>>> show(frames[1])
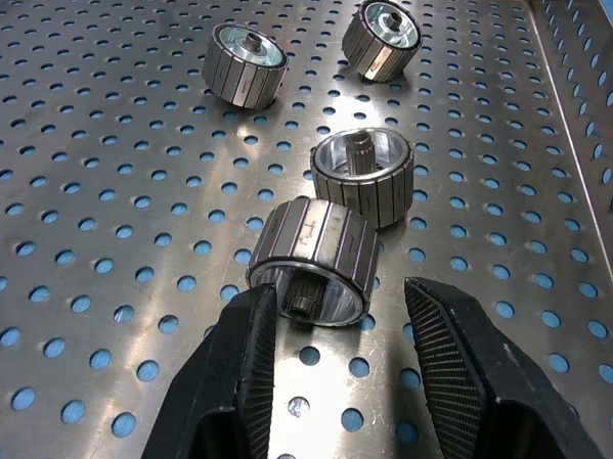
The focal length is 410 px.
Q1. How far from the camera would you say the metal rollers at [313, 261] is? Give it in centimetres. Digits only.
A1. 10.3

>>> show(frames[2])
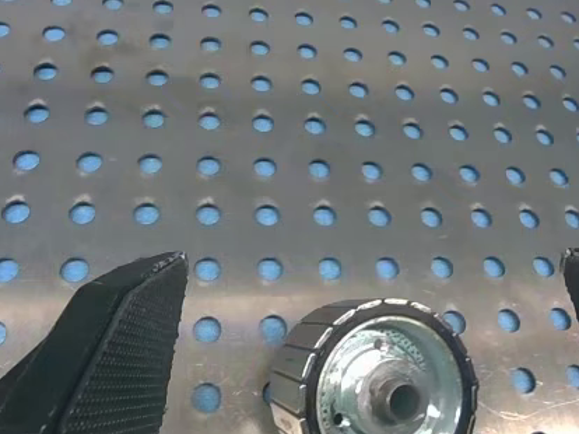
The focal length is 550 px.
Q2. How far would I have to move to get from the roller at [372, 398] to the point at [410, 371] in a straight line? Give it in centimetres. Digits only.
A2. 0.9

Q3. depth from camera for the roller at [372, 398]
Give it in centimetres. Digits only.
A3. 10.8

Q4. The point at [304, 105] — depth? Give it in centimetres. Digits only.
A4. 17.6

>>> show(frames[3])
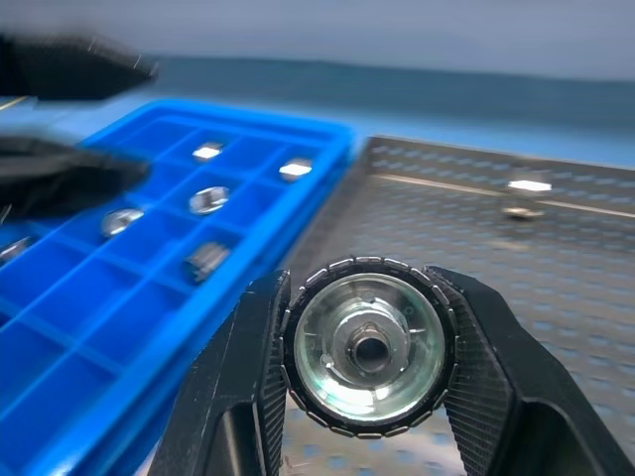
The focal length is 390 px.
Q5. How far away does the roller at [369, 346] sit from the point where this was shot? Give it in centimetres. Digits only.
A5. 8.2

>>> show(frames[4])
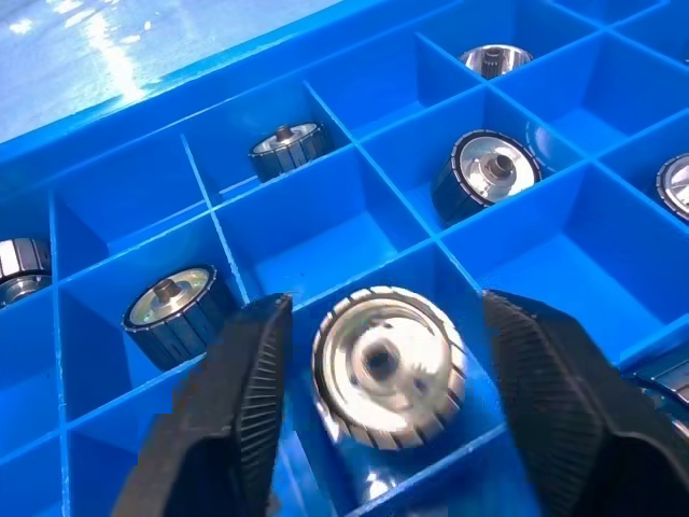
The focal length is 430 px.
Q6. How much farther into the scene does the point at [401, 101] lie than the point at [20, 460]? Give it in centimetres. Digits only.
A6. 9.0

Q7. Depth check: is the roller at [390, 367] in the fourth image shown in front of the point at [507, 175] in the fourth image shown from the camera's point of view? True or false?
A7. true

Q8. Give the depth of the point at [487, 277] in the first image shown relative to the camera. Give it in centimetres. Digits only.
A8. 14.1

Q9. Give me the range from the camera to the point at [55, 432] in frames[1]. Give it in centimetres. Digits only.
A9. 10.2

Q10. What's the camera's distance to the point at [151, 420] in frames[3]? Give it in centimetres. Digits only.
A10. 19.2

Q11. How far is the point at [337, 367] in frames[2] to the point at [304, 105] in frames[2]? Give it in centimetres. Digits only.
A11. 9.4

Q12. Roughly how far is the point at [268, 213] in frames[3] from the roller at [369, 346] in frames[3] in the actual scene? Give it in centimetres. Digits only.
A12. 19.5

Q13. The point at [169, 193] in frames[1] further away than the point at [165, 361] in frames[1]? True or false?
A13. true

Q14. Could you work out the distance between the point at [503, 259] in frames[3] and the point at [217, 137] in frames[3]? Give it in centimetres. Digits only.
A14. 28.4

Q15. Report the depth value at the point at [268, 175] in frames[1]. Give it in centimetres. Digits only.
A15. 16.4

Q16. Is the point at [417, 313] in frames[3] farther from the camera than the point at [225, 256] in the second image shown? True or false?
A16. false

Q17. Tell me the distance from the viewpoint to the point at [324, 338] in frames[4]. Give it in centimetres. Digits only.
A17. 11.4

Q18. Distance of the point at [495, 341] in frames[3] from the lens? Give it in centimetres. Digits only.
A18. 6.6

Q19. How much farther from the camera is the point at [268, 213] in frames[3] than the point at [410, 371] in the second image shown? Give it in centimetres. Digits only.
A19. 15.8

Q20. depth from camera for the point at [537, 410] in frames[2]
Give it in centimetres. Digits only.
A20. 14.2

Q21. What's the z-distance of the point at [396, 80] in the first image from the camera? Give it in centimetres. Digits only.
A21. 21.5

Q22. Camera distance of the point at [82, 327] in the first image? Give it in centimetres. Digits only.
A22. 11.9

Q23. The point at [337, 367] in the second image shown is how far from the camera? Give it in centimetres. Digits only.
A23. 10.9

